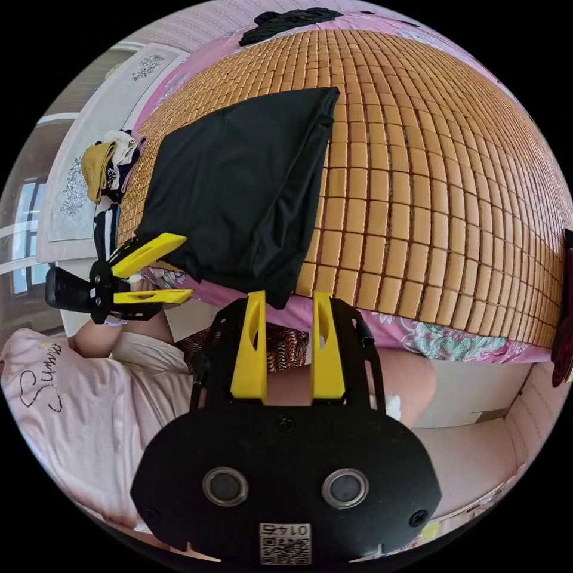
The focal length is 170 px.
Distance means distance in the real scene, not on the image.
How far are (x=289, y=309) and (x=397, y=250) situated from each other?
13.2cm

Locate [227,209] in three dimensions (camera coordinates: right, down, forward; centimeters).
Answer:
(-7.6, -10.9, 20.0)

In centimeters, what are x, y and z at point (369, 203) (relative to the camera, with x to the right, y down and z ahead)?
(8.3, -8.6, 13.9)

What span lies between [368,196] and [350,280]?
0.285 ft

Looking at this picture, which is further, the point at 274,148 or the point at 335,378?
the point at 274,148

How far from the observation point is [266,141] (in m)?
0.166

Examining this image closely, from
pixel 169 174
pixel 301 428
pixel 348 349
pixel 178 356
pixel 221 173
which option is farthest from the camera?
pixel 178 356

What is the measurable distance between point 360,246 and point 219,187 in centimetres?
20.5

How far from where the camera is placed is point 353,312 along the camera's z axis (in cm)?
9.4

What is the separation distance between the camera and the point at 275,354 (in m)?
0.460

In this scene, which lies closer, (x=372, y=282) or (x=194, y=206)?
(x=372, y=282)

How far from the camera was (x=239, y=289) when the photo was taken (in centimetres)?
20.3

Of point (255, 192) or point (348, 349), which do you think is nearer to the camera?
point (348, 349)

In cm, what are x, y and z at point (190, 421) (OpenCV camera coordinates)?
(-3.2, 4.4, 4.2)

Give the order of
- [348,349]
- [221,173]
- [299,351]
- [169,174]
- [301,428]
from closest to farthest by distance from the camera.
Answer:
[301,428], [348,349], [221,173], [169,174], [299,351]

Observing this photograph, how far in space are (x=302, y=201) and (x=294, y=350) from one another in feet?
1.623

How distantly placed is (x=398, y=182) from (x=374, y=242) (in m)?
0.069

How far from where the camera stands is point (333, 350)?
7.4 centimetres

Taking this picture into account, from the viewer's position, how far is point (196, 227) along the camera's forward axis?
22.8 centimetres

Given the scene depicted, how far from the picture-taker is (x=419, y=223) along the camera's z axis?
0.121 m

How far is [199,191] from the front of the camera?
0.220 meters

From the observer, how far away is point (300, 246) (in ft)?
0.553

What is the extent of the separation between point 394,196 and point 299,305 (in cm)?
15.4
